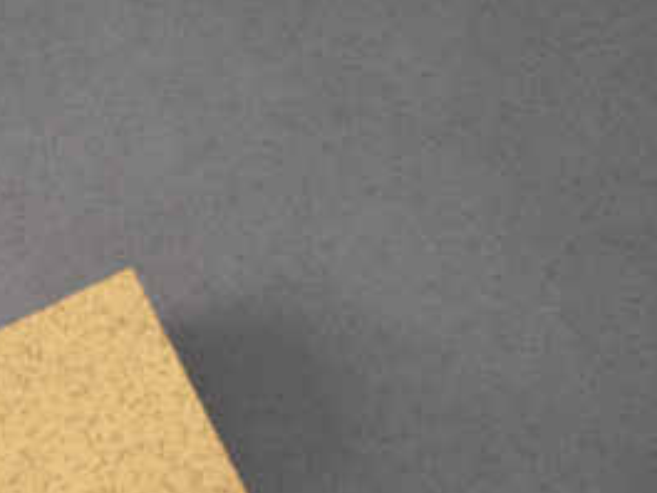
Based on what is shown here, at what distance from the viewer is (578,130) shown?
1.175 feet

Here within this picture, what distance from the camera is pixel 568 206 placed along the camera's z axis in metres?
0.344

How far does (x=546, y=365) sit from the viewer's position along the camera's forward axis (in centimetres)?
31.7

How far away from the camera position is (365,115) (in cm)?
33.5

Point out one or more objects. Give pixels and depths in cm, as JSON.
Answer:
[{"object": "box", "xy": [78, 439], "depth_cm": 18.2}]
